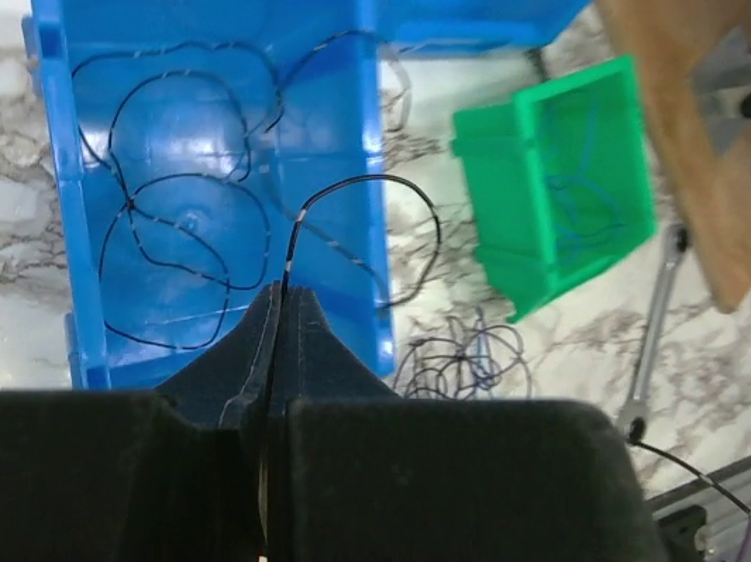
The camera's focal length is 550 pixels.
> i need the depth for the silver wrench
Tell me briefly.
Roughly 22 inches from the viewpoint.
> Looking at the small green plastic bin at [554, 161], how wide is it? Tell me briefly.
Maybe 5 inches.
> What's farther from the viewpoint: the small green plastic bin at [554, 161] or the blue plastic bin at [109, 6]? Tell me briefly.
That's the small green plastic bin.
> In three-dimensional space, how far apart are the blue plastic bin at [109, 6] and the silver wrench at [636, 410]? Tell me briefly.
Straight line: 23 inches.
